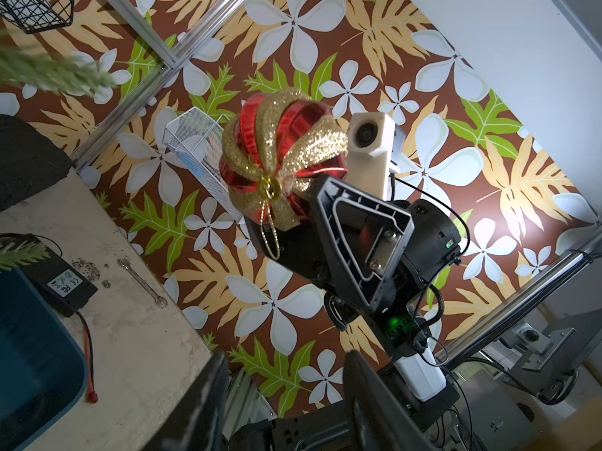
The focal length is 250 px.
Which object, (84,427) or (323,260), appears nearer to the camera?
(323,260)

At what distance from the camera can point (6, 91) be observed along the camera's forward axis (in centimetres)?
46.0

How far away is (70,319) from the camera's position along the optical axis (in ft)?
1.31

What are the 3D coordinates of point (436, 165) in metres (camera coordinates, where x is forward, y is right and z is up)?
(0.655, 0.338, 0.142)

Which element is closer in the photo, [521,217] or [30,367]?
[30,367]

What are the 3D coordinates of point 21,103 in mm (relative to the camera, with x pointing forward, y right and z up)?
(494, -591, 242)

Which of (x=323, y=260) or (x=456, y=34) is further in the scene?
(x=456, y=34)

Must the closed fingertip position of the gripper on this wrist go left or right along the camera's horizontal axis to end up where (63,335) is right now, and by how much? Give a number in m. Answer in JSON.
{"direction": "left", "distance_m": 0.313}

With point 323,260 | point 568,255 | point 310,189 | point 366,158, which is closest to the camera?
point 310,189

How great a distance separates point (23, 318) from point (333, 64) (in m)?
0.77

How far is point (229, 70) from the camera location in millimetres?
684

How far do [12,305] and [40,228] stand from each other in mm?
201

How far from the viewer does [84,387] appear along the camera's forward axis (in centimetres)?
30.4

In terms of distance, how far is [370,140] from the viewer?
0.21 m

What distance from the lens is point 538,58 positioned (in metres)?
0.64

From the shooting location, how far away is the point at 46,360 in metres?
0.33

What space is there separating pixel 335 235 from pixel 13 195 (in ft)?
1.84

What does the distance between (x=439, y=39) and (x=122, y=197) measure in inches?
37.28

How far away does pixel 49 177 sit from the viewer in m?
0.47

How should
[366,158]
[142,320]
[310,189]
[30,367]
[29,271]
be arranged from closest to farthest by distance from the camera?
[310,189] → [366,158] → [30,367] → [29,271] → [142,320]

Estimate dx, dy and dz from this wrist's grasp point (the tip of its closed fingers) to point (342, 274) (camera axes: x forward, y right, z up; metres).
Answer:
(0.056, 0.030, 0.022)

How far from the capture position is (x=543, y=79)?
64.3cm

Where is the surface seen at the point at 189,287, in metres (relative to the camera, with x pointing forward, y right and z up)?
(0.713, -0.323, -0.167)

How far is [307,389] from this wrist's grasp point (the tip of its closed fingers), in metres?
0.70

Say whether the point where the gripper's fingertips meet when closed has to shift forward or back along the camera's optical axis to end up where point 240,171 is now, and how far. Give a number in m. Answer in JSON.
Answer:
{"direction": "forward", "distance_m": 0.031}

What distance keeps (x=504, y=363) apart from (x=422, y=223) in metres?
0.61

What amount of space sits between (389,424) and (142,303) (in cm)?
63.3
